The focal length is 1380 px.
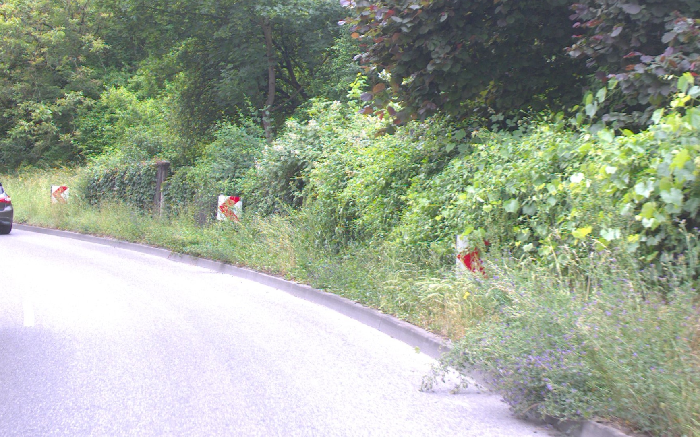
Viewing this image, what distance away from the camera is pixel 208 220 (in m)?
31.1

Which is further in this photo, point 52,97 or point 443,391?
point 52,97

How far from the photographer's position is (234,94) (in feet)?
99.5

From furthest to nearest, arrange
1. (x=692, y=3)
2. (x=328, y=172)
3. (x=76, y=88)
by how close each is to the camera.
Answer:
(x=76, y=88)
(x=328, y=172)
(x=692, y=3)

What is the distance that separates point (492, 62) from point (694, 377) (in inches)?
427

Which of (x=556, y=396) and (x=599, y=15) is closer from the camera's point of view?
(x=556, y=396)

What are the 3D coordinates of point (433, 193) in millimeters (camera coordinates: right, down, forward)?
(1069, -324, 17762)

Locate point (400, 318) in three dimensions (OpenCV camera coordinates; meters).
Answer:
(0.55, 1.08, 14.99)

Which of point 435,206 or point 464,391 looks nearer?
point 464,391

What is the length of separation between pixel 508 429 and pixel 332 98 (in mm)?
20506

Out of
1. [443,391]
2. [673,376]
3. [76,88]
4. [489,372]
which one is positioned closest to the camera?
[673,376]

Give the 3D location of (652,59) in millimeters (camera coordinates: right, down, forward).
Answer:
(2944, -1541, 13405)

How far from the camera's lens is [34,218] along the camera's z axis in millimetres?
39720

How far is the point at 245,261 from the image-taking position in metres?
23.8

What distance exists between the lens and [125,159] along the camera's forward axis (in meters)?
39.9

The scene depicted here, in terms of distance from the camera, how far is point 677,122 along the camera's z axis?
36.7 ft

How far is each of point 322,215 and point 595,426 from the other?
13138 mm

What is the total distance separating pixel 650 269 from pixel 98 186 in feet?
99.7

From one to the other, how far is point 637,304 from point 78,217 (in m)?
29.9

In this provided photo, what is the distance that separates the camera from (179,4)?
30.7 metres

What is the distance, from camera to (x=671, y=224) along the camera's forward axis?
997cm

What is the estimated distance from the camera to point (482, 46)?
15.7 meters

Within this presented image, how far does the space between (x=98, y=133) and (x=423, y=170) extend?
3076 cm
